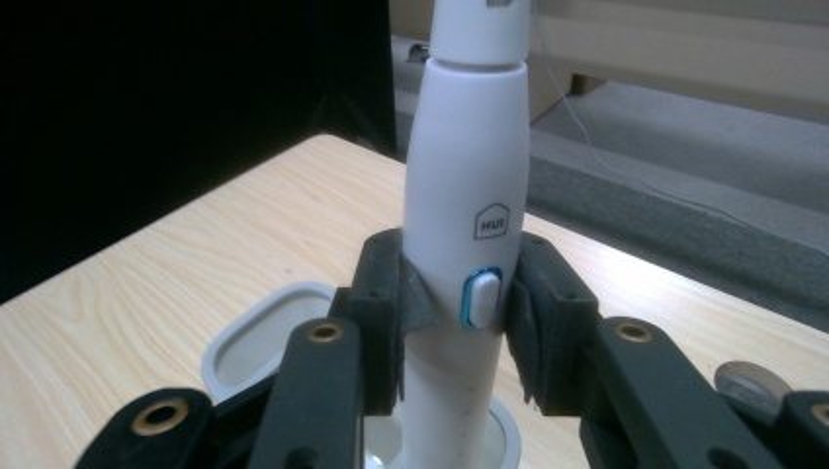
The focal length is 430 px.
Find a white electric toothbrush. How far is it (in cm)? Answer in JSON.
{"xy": [470, 131], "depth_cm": 7.6}
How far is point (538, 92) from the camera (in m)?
1.847
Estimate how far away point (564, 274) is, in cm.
8.3
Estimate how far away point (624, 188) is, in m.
1.582
